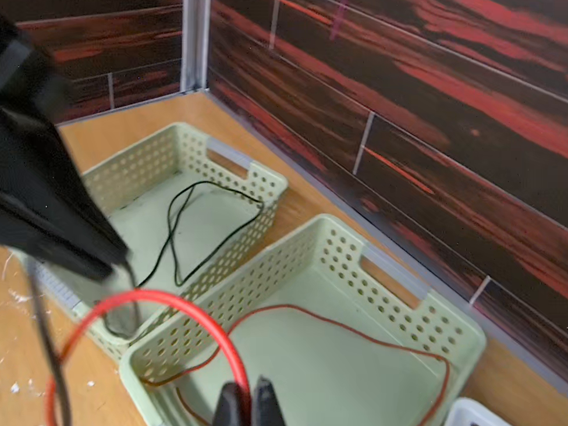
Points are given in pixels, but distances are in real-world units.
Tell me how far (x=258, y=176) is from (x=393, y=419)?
1.004 ft

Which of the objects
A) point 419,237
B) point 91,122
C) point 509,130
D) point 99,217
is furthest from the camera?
point 91,122

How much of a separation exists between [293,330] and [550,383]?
0.300 metres

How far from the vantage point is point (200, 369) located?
0.414 meters

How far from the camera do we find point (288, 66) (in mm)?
656

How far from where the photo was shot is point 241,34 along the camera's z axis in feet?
2.354

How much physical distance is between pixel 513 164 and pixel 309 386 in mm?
317

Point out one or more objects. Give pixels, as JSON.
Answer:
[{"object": "red cable", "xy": [156, 297]}]

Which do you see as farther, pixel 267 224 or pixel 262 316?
pixel 267 224

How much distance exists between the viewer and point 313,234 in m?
0.502

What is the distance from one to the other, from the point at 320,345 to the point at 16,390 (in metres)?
0.314

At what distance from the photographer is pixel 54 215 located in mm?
144

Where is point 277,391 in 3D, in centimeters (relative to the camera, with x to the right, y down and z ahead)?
(-0.9, 16.9, 41.6)

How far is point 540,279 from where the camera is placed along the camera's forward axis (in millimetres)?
492

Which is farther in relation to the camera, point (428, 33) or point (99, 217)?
point (428, 33)

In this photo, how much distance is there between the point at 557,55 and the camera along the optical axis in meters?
0.391

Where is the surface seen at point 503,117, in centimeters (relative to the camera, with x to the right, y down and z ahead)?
(23.6, -10.0, 44.6)

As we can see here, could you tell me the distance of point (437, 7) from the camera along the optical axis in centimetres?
44.9
